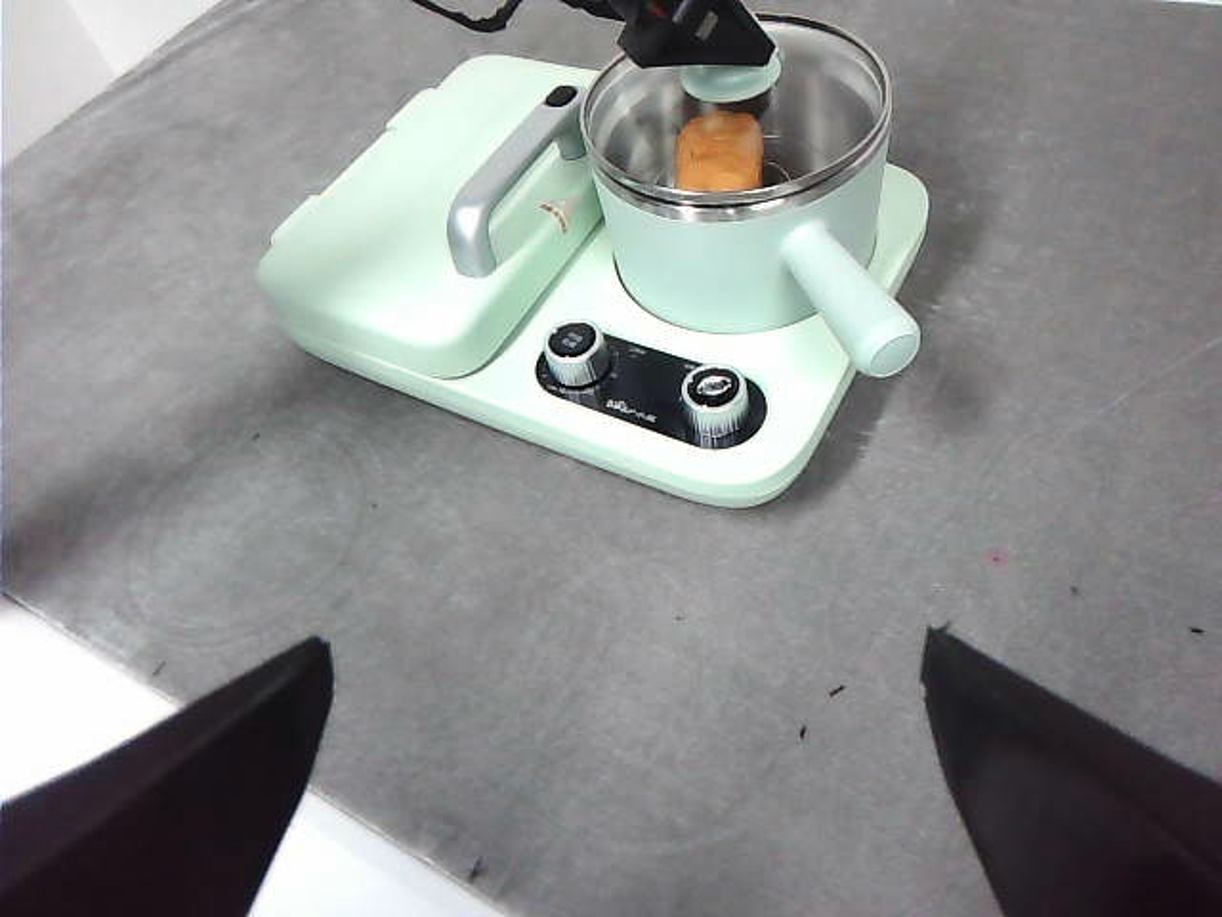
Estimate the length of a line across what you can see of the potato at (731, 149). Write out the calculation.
True span ≈ 4.4 cm
Opposite edges: (676, 149), (762, 149)
Apparent span = 762 - 676 = 86 px
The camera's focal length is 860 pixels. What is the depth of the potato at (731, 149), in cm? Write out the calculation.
Depth = focal length * true span / apparent span = 860 * 4.4 / 86 = 44.0 cm
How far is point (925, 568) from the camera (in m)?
0.43
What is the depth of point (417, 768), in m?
0.42
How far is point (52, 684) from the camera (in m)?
0.48
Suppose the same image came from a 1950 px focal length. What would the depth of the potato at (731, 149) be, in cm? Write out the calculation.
Depth = focal length * true span / apparent span = 1950 * 4.4 / 86 = 99.8 cm
